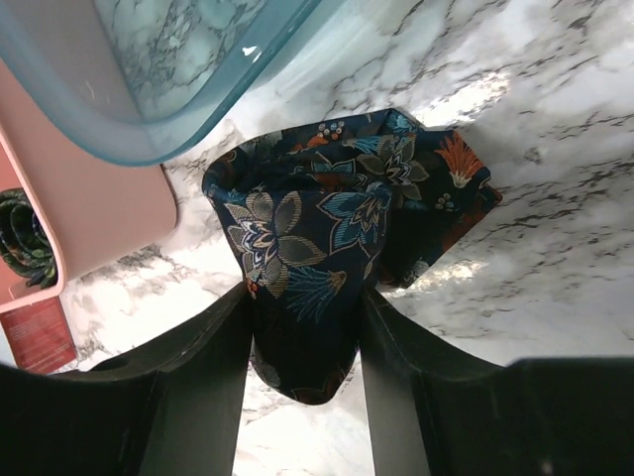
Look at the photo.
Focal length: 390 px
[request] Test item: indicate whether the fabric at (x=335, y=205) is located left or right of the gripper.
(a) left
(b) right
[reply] b
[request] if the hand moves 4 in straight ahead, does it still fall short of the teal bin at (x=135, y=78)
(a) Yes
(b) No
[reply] a
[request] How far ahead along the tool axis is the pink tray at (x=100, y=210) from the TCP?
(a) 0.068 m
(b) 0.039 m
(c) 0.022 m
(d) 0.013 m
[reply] a
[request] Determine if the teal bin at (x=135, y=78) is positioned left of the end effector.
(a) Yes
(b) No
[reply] a
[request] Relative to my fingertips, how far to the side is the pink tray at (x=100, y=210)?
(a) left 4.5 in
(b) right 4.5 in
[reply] a
